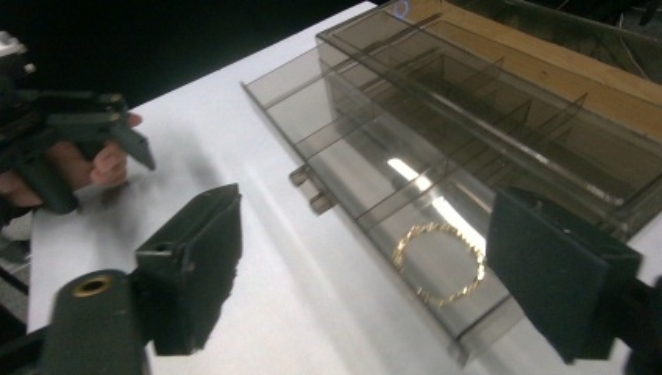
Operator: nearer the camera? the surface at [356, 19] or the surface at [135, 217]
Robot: the surface at [356, 19]
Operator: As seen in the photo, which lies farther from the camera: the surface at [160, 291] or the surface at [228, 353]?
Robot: the surface at [228, 353]
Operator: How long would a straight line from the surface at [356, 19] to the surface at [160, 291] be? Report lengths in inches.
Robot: 10.6 in
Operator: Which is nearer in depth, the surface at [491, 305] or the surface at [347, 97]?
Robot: the surface at [491, 305]
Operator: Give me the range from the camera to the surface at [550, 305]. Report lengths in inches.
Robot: 3.0 in
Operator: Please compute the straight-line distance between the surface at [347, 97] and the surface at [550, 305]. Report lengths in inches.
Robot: 8.6 in
